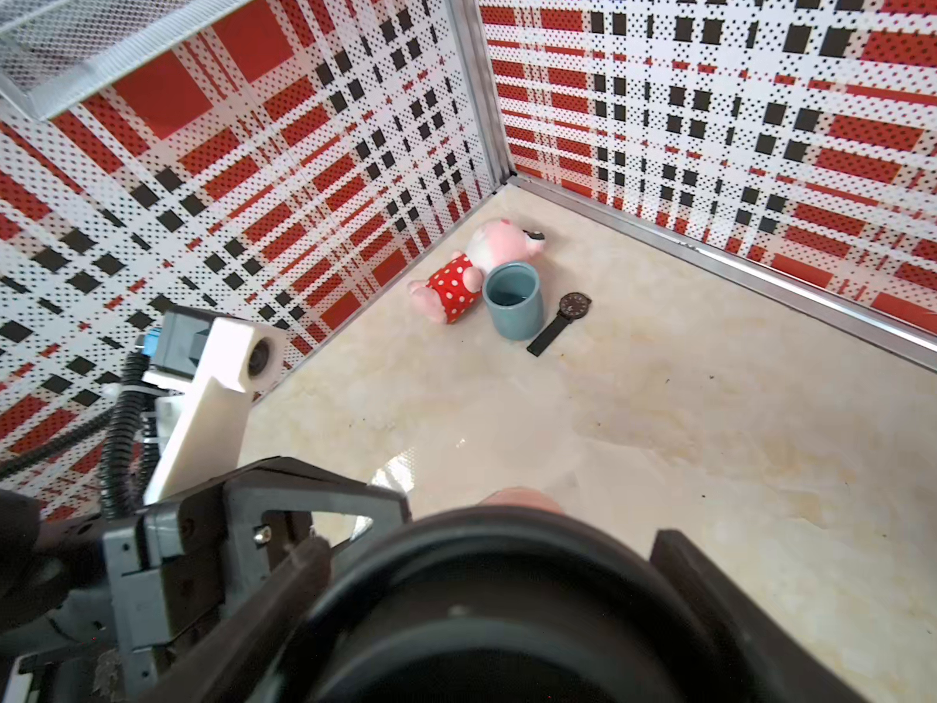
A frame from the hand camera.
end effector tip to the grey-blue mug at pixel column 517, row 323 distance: 43cm
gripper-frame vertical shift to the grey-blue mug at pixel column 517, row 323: down: 12cm
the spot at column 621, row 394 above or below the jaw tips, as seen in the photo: above
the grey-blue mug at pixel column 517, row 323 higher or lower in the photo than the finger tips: higher
